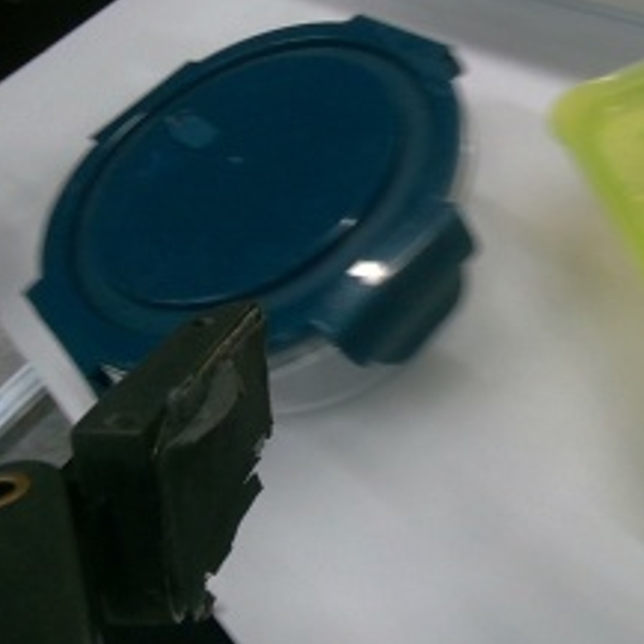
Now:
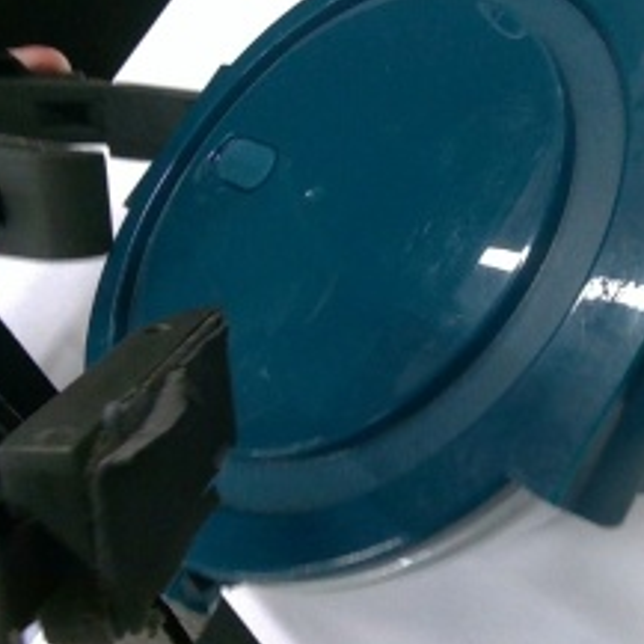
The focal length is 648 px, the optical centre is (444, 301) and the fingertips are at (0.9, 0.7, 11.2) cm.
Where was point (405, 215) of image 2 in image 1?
[292, 183]
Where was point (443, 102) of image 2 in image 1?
[334, 125]
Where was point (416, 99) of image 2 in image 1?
[318, 119]
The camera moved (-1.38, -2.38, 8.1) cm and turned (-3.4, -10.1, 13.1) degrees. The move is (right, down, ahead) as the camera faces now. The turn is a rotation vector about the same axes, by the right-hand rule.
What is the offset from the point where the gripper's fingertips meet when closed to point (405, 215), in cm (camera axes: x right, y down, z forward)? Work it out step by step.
Match in image 1: (292, 183)
Lens distortion: small
Corrected for the turn = (292, 183) rotated by (3.4, 10.1, -13.1) degrees = (380, 171)
Disparity in y = 171 − 215 = -44 px
Pixels from centre = 171 − 301 = -130 px
Depth = (focal length × move down − pixels from centre × move ahead) / disparity = (648 × (-2.38) − (-130) × 8.1) / (-44) = (-1542.24 − (-1053)) / (-44) = -489.24 / (-44) = 11.1 cm
Right of the camera = (x − centre x) × depth / focal length = (405 − 444) × 11.1 / 648 = -0.7 cm
Down from the camera = (y − centre y) × depth / focal length = (215 − 301) × 11.1 / 648 = -1.5 cm
From the fingertips = (right, down, depth) − fingertips = (-0.7, -1.5, 11.1) − (0.9, 0.7, 11.2) = (-1.6, -2.2, -0.1) cm
If I closed now, would that point be between the fingertips? no
